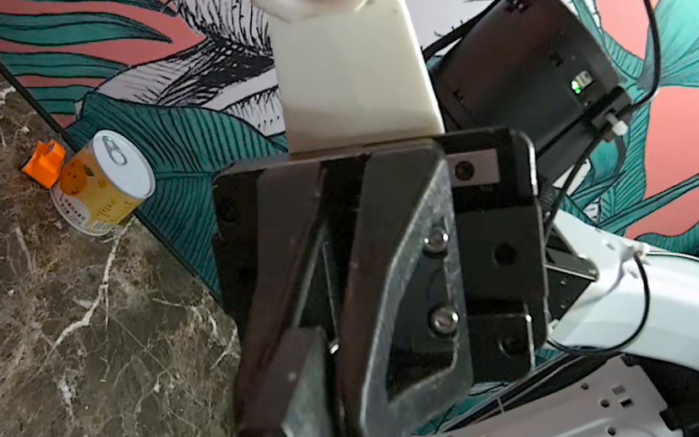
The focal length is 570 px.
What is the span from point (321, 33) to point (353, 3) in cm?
1.2

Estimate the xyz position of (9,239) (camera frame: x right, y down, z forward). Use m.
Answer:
(-0.281, 0.015, 0.455)

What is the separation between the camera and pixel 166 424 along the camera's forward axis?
49.6cm

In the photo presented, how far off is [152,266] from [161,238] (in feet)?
0.172

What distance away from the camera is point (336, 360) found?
10.5 centimetres

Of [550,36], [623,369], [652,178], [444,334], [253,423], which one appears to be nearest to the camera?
[253,423]

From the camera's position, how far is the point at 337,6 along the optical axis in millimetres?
154

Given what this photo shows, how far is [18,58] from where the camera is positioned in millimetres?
629

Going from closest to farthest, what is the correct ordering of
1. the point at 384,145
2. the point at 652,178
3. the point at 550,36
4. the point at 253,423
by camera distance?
the point at 253,423, the point at 384,145, the point at 550,36, the point at 652,178

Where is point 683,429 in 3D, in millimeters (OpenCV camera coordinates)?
(219, 128, 406)

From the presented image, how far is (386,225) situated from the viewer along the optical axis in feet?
0.422

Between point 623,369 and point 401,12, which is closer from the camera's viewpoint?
point 401,12

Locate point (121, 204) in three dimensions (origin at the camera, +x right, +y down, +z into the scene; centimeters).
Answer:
(-21.6, -1.4, 52.4)

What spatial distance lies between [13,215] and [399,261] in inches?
18.15

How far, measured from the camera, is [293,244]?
0.130 metres

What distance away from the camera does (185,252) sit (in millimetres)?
739

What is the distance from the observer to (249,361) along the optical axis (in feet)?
0.354

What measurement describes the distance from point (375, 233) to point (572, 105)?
0.136m

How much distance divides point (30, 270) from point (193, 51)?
29.1 centimetres

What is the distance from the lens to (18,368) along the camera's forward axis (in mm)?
403

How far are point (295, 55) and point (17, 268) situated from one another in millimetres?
389

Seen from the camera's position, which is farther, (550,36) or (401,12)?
(550,36)

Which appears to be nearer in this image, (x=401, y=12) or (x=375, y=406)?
(x=375, y=406)
